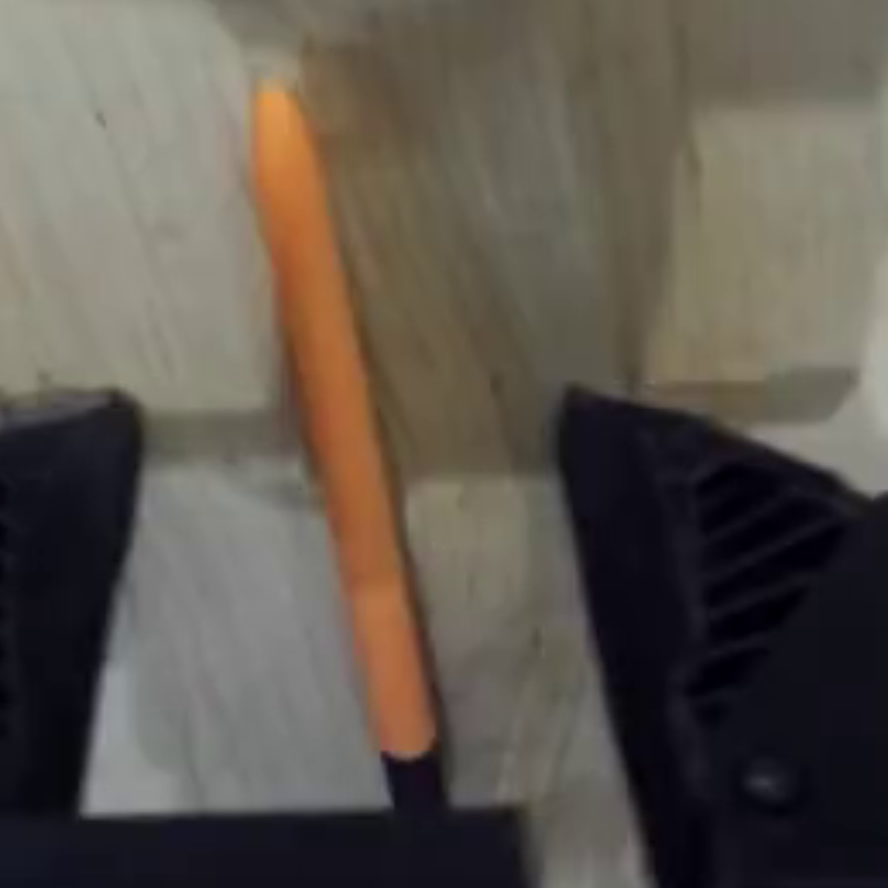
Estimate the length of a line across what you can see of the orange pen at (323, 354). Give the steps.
Physical size ≈ 11.8 cm
Edges: (264, 80), (412, 763)
Size in pixels = √((412 − 264)² + (763 − 80)²) = 699 px
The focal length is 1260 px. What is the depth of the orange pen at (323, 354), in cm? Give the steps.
Depth = focal length × physical size ÷ size in pixels = 1260 × 11.8 ÷ 699 = 21.3 cm
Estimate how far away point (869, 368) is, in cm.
20.4
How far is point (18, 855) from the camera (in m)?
0.10
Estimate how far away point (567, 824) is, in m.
0.24
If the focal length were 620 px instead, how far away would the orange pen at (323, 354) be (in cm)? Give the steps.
Depth = focal length × physical size ÷ size in pixels = 620 × 11.8 ÷ 699 = 10.5 cm
